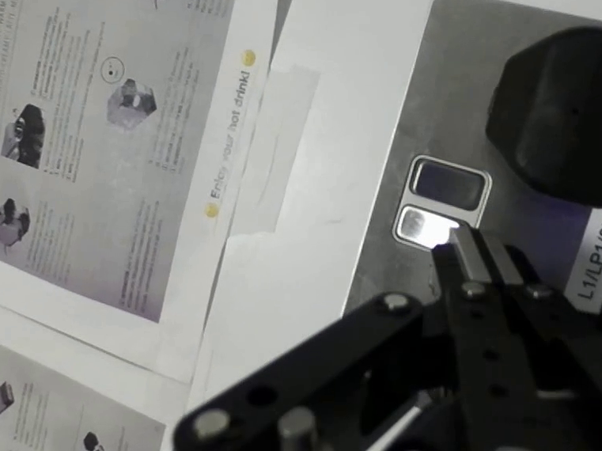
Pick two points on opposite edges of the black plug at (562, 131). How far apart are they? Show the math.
Real size ≈ 4.9 cm
Opposite edges: (544, 193), (594, 28)
Apparent size = √((594 − 544)² + (193 − 28)²) = 172 px
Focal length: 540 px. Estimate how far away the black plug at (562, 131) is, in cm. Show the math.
Distance = focal length × real size ÷ apparent size = 540 × 4.9 ÷ 172 = 15.4 cm
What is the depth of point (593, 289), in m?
0.182
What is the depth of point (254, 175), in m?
0.217
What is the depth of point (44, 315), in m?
0.250
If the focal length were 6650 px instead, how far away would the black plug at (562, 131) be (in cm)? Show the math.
Distance = focal length × real size ÷ apparent size = 6650 × 4.9 ÷ 172 = 189.4 cm
